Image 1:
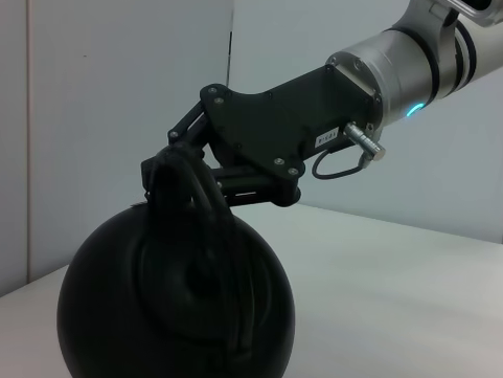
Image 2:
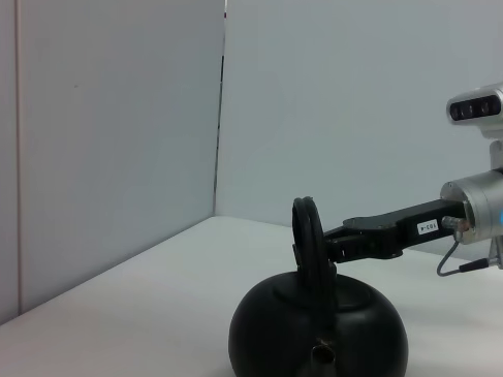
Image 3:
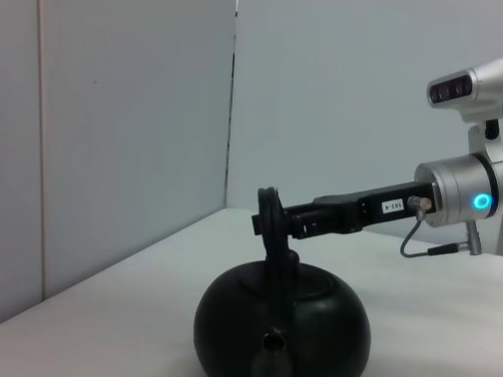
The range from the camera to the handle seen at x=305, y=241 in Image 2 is 45.0 centimetres.
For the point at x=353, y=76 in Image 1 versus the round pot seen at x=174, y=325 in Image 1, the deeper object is the point at x=353, y=76 in Image 1.
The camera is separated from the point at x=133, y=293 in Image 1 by 29.6 centimetres.
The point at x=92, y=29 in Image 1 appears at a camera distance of 62.0 centimetres.
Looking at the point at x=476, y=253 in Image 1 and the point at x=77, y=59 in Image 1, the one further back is the point at x=476, y=253 in Image 1.
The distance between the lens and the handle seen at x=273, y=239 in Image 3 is 40.8 centimetres.
